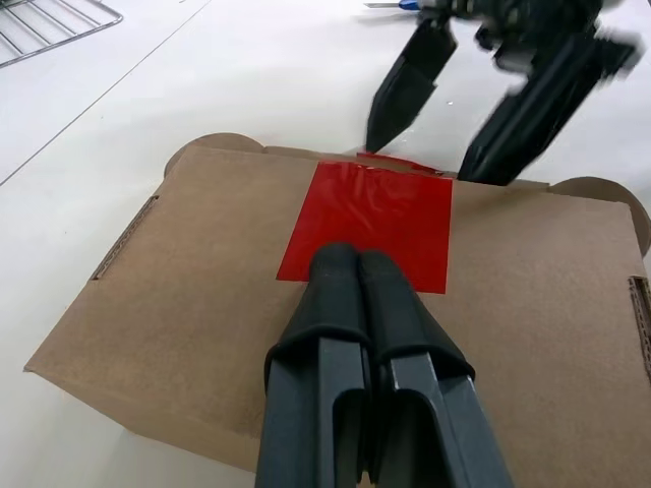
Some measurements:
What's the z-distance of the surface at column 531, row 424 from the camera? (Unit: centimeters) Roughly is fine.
8 centimeters
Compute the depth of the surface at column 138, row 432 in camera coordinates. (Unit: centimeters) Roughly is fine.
15 centimeters
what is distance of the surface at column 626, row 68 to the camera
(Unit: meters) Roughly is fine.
0.14 meters
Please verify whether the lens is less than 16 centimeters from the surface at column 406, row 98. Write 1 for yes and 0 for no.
0
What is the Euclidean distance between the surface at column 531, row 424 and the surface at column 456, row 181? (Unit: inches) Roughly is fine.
3 inches
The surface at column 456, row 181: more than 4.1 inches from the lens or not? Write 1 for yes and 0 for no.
1
